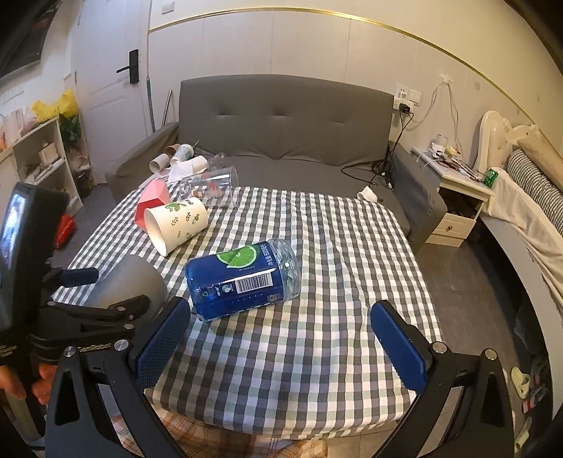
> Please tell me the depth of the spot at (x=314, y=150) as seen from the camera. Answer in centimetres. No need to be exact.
105 centimetres
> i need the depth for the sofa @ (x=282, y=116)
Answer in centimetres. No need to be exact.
98 centimetres
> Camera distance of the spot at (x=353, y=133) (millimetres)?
978 millimetres
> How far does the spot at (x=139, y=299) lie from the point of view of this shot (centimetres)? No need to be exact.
16 centimetres
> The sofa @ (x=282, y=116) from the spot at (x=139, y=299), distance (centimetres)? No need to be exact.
106 centimetres
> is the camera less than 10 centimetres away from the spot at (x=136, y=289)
No
